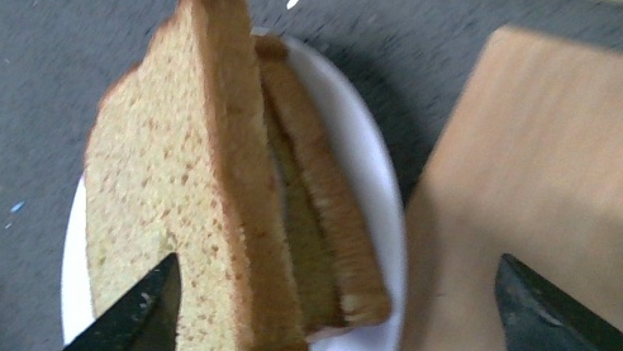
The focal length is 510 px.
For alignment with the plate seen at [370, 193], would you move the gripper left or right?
Right.
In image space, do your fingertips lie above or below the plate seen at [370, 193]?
Below.
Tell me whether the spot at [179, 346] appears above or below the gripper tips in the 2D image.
Below.
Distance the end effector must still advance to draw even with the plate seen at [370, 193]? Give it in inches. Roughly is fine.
2 in.
